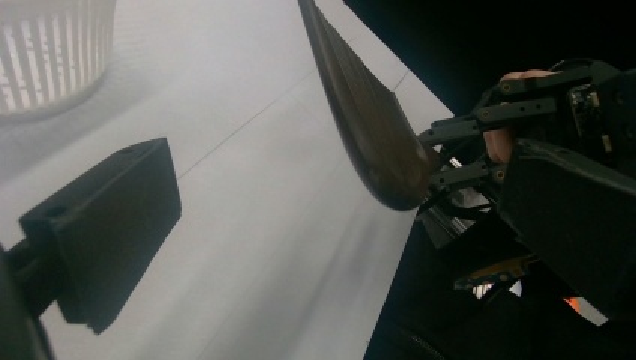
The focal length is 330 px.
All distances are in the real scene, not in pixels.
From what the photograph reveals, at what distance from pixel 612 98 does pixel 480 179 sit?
3.18 inches

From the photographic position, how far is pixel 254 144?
293mm

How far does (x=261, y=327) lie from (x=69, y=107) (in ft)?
0.658

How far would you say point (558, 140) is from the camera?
20.4 centimetres

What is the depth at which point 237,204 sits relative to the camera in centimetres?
25.8

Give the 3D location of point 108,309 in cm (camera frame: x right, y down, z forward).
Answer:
(-4.1, 2.5, 6.3)

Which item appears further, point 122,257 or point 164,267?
point 164,267

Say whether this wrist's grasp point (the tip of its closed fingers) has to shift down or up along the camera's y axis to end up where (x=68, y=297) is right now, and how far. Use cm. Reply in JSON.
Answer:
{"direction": "down", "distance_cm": 2.5}

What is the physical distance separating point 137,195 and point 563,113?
233mm

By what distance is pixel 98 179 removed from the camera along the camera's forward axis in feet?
0.211

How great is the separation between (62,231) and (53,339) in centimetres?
16.9

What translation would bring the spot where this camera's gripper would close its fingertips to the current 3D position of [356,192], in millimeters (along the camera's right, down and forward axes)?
(35, 18, 230)

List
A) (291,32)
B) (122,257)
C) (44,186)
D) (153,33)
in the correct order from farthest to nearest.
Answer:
(291,32), (153,33), (44,186), (122,257)

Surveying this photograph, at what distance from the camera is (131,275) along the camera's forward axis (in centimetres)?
7.0

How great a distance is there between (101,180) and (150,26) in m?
0.281

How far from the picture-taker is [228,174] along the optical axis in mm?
265

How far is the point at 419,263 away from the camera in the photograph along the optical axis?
1.143 ft

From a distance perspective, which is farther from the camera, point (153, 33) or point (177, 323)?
point (153, 33)

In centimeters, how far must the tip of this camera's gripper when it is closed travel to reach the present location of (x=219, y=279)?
15.8

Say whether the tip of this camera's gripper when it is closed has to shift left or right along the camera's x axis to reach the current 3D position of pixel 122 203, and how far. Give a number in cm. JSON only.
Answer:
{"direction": "left", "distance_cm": 4.5}

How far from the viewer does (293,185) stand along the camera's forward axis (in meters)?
0.297

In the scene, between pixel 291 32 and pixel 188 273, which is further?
pixel 291 32

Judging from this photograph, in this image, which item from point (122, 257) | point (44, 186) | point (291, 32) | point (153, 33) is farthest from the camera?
point (291, 32)

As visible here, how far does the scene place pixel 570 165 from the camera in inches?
2.68

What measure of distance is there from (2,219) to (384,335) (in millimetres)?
277

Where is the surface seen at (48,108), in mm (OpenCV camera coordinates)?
(-172, -46, 206)

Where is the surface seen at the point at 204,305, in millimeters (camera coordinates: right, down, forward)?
(-75, 83, 214)
